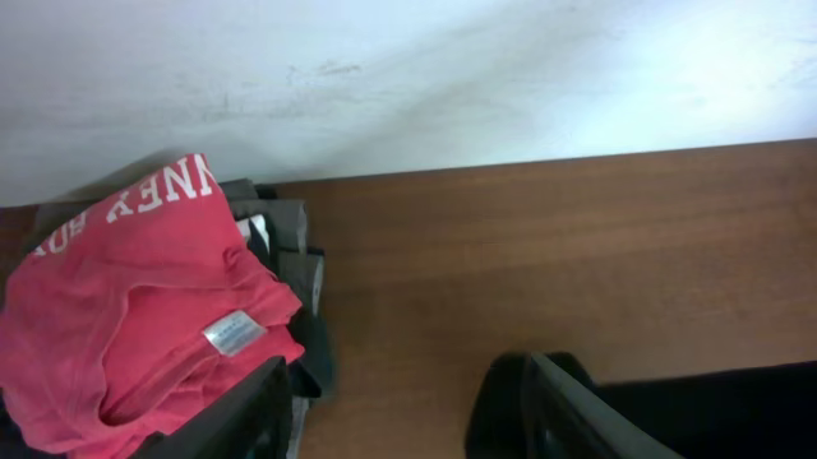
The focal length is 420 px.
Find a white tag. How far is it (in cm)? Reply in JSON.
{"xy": [234, 332], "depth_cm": 31.8}
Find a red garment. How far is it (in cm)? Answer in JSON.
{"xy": [146, 269], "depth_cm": 31.7}
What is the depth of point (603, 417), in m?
0.064
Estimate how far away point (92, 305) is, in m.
0.299
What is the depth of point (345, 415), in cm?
39.9
